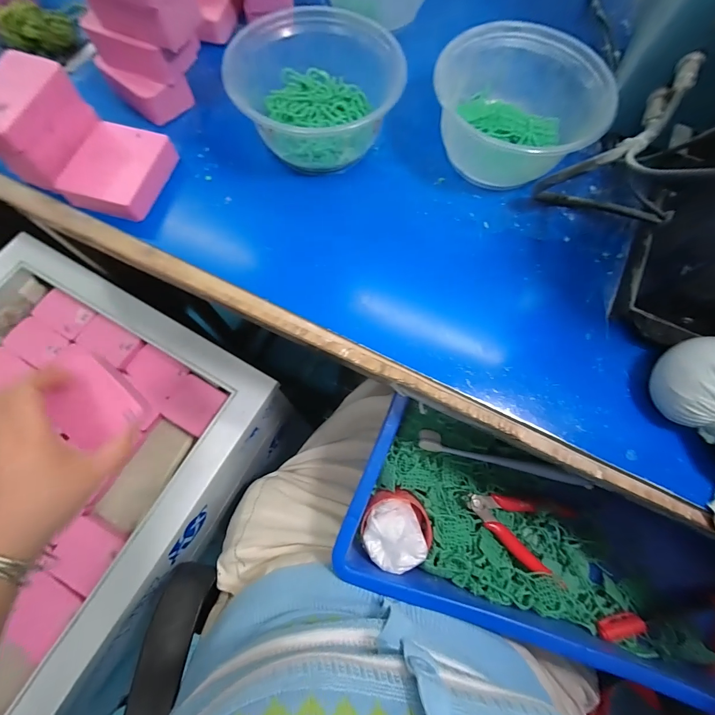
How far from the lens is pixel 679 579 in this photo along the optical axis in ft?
1.121

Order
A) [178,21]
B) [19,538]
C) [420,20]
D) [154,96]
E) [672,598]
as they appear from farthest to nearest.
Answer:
[420,20]
[672,598]
[154,96]
[178,21]
[19,538]

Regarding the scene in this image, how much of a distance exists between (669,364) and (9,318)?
69.1cm

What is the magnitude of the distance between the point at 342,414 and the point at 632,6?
587 millimetres

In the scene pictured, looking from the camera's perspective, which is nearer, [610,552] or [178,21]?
[178,21]

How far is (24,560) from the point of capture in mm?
223

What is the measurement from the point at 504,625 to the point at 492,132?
0.421m

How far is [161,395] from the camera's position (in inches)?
16.62

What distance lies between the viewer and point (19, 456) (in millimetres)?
230

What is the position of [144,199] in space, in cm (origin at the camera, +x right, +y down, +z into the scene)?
(-17.3, -12.8, 28.0)

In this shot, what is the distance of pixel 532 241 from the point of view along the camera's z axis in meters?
0.291

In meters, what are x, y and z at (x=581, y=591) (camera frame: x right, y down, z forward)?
(0.212, 0.221, 0.325)

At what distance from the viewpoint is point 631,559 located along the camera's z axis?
0.344m

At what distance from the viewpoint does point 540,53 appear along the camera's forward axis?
0.288m

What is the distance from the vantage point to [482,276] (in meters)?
0.315

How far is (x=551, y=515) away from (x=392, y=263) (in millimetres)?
299

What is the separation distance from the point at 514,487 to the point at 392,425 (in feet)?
0.528

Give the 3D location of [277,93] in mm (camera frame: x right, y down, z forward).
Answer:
(-71, -233, 304)

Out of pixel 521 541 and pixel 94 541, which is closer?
pixel 521 541

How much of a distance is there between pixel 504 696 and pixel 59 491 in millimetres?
307

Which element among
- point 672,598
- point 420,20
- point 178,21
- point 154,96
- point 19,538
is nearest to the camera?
point 19,538

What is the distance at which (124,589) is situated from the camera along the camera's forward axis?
337 millimetres

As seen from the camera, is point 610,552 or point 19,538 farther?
point 610,552
